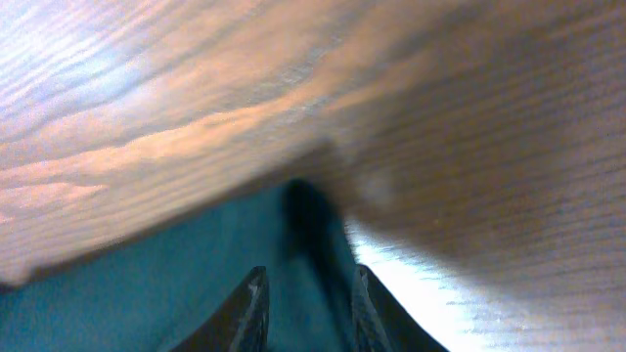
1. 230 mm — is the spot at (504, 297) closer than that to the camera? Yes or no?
Yes
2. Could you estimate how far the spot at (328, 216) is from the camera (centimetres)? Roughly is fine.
About 13 cm
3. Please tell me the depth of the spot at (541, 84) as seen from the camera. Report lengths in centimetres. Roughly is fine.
About 10 cm
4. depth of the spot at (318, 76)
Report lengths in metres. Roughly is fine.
About 0.13 m
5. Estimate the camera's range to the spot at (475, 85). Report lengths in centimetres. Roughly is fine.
About 11 cm
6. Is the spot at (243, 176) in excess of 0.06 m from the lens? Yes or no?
Yes
